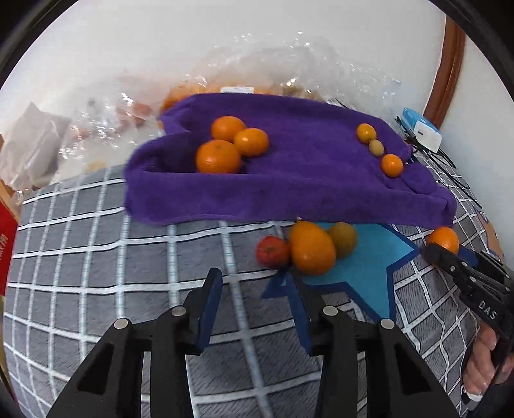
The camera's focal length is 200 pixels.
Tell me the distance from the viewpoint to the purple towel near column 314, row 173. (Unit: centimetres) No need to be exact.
Roughly 19 centimetres
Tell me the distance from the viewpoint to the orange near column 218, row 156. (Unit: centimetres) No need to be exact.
Roughly 16 centimetres
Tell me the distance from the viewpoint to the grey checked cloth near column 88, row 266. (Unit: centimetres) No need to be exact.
Roughly 12 centimetres
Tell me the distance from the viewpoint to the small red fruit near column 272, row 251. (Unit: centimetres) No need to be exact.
Roughly 13 centimetres
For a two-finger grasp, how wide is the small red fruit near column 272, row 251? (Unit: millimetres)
Roughly 23 millimetres
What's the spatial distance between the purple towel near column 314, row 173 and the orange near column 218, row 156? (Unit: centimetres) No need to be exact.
Roughly 10 centimetres
